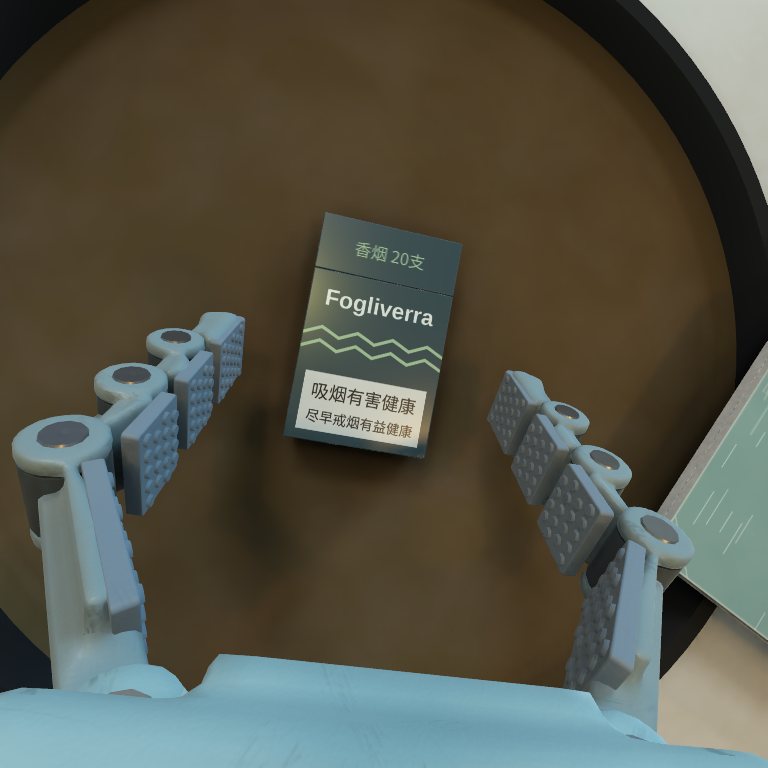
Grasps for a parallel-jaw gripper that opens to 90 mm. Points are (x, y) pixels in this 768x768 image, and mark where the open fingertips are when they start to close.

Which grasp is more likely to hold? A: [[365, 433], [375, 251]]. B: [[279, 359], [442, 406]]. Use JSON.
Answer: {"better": "B", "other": "too_narrow"}

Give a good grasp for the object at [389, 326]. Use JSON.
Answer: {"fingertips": [[278, 323], [457, 359]]}

